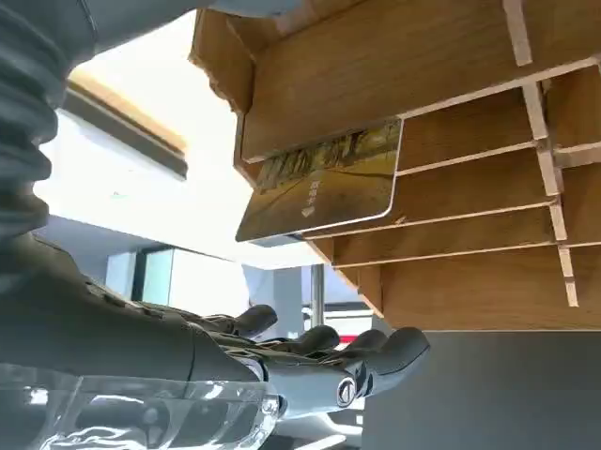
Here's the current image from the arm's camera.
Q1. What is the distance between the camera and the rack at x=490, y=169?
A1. 14.9 cm

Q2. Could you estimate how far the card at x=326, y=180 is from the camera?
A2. 12.5 cm

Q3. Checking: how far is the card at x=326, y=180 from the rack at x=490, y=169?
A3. 6.8 cm

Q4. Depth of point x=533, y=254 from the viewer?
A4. 19.7 cm

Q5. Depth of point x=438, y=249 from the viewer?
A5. 17.4 cm

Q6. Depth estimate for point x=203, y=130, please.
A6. 29.4 cm

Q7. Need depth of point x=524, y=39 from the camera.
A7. 9.8 cm

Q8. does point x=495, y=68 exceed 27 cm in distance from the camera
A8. no

